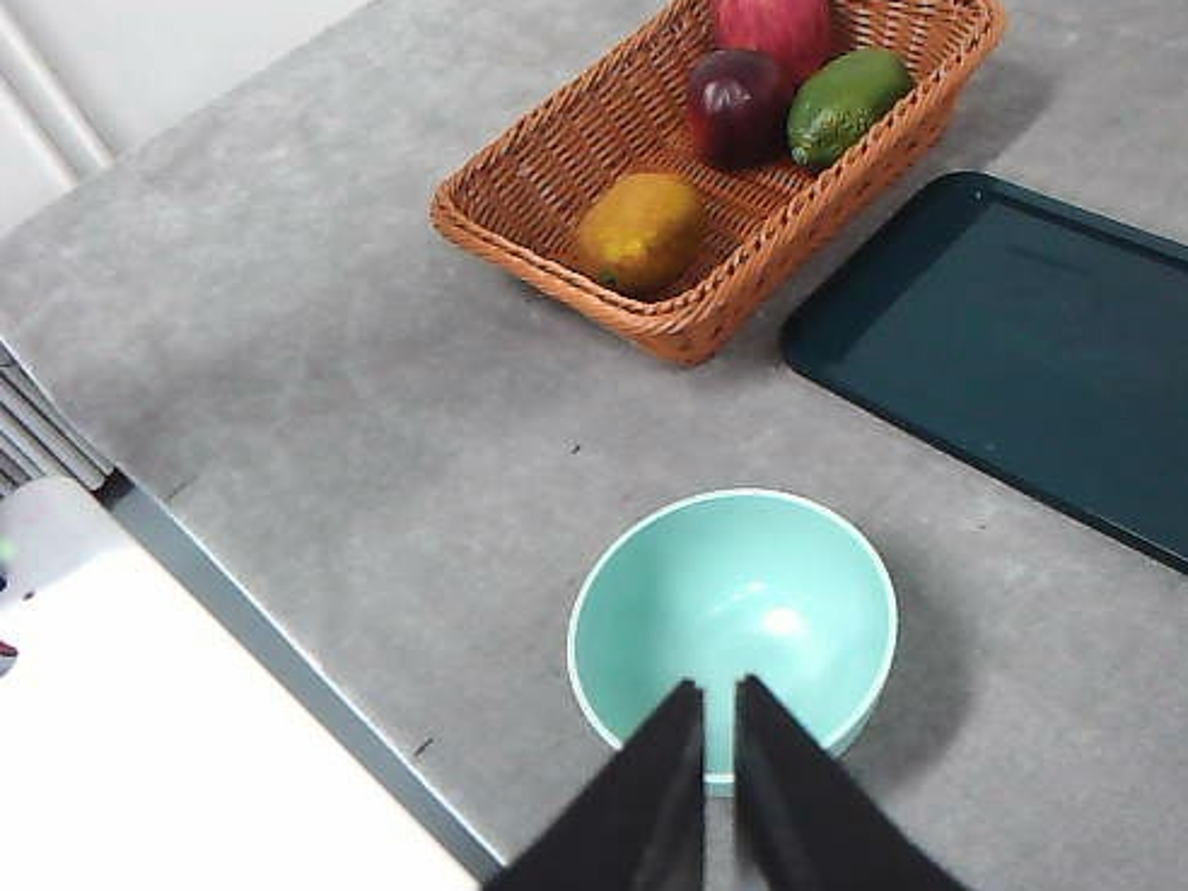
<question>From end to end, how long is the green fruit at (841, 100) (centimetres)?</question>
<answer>7.8 centimetres</answer>
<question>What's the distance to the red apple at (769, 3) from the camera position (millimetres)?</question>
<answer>611 millimetres</answer>
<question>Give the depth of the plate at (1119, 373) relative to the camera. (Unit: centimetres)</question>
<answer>49.2 centimetres</answer>
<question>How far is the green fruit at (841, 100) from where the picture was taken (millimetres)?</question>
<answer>568 millimetres</answer>
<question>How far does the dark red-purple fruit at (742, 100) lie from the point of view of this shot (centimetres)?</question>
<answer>58.1 centimetres</answer>
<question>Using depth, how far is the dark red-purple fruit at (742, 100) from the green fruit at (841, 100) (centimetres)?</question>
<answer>5.3 centimetres</answer>
